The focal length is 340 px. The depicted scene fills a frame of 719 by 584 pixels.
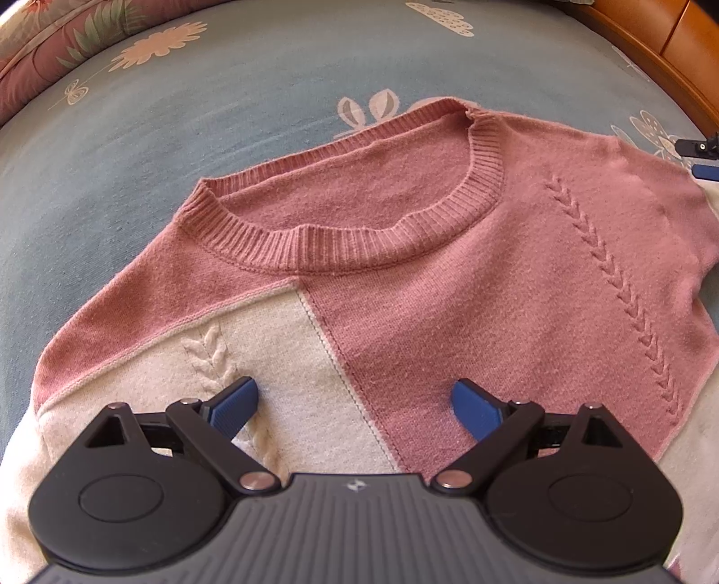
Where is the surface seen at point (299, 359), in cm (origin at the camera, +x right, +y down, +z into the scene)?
(-2.6, 2.6, 15.0)

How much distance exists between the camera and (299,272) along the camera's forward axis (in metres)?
0.163

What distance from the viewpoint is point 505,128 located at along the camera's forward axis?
20.8 centimetres

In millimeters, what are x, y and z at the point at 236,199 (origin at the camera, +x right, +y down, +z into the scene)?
(-71, -62, 183)

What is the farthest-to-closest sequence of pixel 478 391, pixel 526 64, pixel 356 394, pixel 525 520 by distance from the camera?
pixel 526 64 > pixel 356 394 > pixel 478 391 > pixel 525 520

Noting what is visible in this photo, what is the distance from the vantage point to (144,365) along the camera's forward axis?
14.4cm

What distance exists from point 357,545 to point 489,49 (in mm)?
441

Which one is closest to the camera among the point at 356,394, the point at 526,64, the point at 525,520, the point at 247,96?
the point at 525,520

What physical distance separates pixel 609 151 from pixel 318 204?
0.263 metres

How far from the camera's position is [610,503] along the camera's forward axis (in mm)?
42

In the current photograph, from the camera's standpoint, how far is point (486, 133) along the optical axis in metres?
0.207

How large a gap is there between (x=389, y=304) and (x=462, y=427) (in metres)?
0.068

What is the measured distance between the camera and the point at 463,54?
0.271 meters

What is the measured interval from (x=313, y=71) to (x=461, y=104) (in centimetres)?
13.7

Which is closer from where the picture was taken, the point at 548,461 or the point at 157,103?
the point at 548,461

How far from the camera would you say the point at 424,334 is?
0.508 feet

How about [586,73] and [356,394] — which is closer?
[356,394]

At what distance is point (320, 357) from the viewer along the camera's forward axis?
15.0cm

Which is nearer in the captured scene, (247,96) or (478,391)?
(478,391)

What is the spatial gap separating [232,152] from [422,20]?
1.068 feet

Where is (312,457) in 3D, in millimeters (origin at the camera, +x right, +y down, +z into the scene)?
(-19, 67, 134)

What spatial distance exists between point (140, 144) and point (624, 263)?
37.3cm

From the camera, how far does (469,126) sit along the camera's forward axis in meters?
0.211
